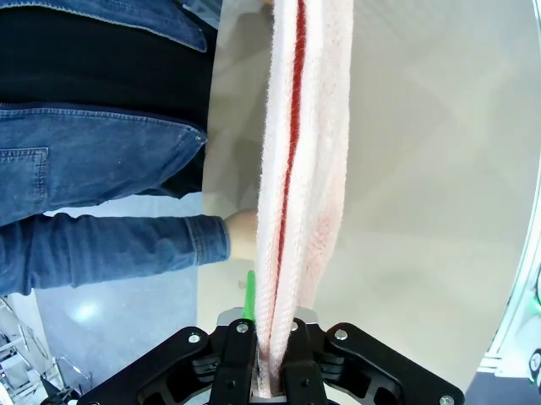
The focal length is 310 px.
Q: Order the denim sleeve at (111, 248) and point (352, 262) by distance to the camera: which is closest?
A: denim sleeve at (111, 248)
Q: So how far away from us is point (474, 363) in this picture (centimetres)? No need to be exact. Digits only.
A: 44
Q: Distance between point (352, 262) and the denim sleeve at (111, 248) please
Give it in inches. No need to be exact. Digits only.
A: 15
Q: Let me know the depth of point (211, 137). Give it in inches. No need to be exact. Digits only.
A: 22
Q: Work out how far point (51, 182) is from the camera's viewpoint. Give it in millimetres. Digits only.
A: 299
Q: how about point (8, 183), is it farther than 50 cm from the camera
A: no
